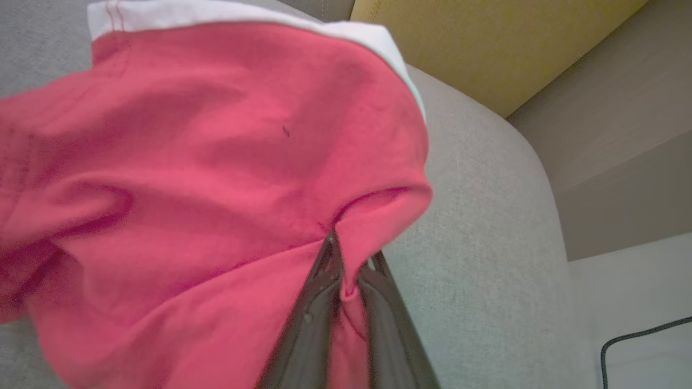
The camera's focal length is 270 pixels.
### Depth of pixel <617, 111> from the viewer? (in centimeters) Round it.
31

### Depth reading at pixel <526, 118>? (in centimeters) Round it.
43

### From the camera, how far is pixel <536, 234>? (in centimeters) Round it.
27

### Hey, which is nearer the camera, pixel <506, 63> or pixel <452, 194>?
pixel <452, 194>

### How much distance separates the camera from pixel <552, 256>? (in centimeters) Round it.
26

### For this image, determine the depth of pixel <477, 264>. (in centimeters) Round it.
22

